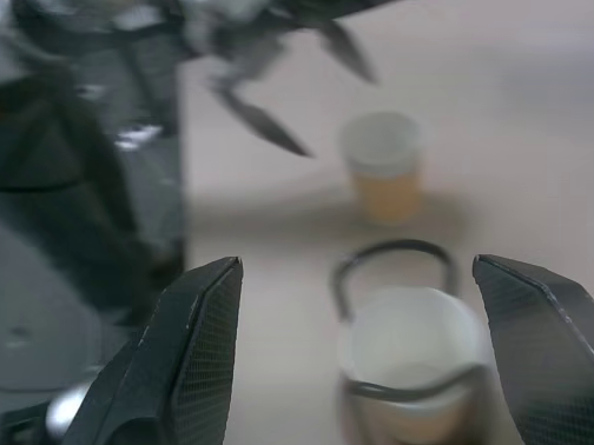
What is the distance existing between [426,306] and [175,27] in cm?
26.1

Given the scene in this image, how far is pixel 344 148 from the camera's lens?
382mm

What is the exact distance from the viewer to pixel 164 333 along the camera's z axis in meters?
0.069

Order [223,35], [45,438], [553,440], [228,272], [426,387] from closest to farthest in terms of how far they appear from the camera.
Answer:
[553,440] → [228,272] → [426,387] → [223,35] → [45,438]

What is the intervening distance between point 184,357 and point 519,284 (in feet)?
0.191

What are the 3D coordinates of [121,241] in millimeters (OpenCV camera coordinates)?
(-428, 48, 1151)

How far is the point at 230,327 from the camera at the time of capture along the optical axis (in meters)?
0.089

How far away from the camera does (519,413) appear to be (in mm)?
78

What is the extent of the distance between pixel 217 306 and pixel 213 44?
278 millimetres

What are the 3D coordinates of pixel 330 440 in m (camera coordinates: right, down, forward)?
(0.022, 0.145, 0.304)

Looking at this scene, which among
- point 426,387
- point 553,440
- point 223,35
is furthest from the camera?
point 223,35

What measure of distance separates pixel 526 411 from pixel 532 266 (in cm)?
2.7

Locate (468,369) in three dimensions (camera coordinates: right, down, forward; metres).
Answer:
(0.079, 0.068, 0.210)

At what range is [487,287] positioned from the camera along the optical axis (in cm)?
9.6

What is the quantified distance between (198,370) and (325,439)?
0.267 meters

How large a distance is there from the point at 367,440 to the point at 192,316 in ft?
0.873

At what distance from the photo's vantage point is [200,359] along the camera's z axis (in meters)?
0.071

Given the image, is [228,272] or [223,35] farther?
[223,35]

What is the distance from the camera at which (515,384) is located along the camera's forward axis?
80 mm

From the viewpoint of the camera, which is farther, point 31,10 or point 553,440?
point 31,10

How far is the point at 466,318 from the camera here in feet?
0.769

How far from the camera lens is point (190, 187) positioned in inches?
20.11

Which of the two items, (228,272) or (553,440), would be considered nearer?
(553,440)
